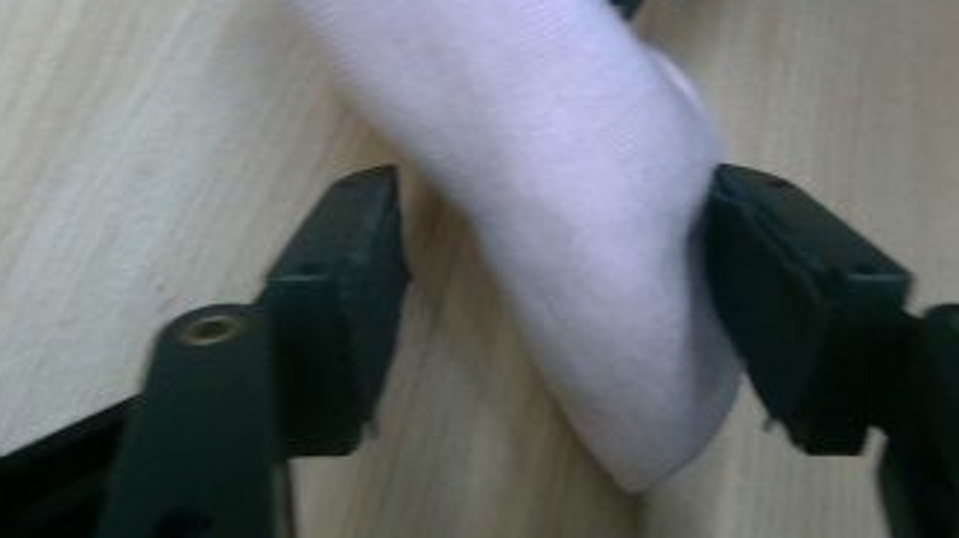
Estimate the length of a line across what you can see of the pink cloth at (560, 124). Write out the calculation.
True size ≈ 3.7 cm
Edge pixels: (451, 199), (659, 58)
Size in pixels = √((659 − 451)² + (199 − 58)²) = 251 px
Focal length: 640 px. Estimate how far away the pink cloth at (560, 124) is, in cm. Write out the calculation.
Distance = focal length × true size ÷ size in pixels = 640 × 3.7 ÷ 251 = 9.4 cm
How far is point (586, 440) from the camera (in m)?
0.101
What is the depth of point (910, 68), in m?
0.144
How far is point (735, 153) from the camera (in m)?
0.128
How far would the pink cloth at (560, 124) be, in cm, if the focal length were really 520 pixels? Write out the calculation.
Distance = focal length × true size ÷ size in pixels = 520 × 3.7 ÷ 251 = 7.7 cm
